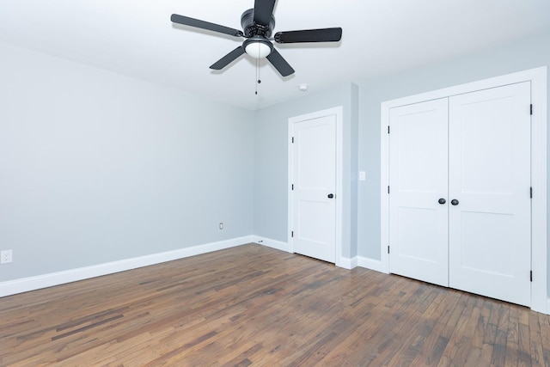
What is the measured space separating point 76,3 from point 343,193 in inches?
130

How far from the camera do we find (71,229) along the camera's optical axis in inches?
118

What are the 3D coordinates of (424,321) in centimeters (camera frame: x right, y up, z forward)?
(126, -116, 221)

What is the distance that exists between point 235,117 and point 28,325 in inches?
144

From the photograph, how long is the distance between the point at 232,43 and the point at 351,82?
5.70ft

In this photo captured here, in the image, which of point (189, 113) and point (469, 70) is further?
point (189, 113)

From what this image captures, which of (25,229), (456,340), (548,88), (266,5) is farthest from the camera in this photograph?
(25,229)

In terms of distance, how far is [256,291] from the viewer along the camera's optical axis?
109 inches

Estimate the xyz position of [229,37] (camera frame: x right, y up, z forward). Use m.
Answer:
(-0.42, 1.36, 2.44)

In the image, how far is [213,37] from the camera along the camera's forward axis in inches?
95.7

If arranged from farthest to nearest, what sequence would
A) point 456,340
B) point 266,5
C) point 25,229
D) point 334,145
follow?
point 334,145 → point 25,229 → point 456,340 → point 266,5

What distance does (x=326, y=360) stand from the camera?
5.65 feet

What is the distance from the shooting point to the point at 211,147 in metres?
4.31

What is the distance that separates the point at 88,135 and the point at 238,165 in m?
2.25

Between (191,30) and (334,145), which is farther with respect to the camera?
(334,145)

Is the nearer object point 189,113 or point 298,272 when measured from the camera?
point 298,272

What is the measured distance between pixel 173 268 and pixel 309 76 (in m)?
3.08

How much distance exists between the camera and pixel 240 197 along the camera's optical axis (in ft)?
15.5

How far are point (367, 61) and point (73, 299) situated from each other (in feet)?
12.9

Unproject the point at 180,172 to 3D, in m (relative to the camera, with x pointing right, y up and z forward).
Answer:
(-1.43, 0.17, 3.93)

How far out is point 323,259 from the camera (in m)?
3.82

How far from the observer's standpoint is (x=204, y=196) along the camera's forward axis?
167 inches

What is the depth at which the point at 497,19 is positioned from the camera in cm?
213
